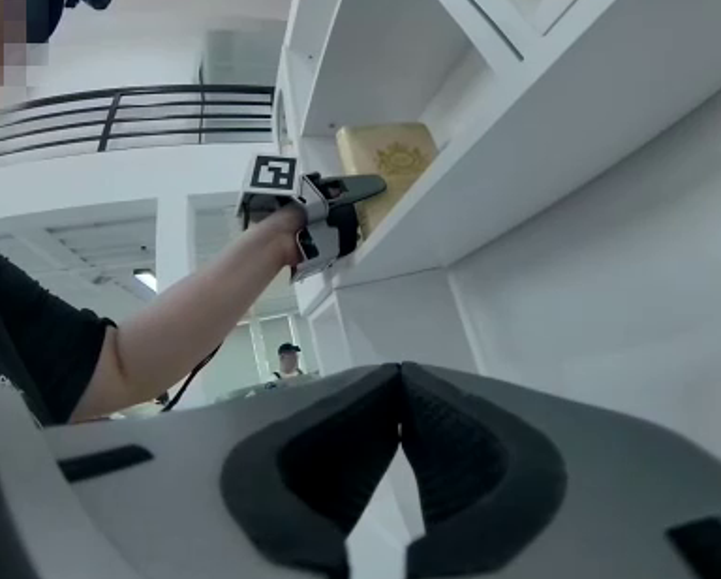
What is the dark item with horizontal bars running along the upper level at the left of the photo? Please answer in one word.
Railing
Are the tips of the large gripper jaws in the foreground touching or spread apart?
The tips of the foreground jaws are touching.
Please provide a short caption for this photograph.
Gripper reaching into a white shelf
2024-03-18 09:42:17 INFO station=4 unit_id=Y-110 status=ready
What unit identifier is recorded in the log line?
The recorded unit identifier is Y-110.
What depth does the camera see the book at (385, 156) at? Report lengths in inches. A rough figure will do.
~16 inches.
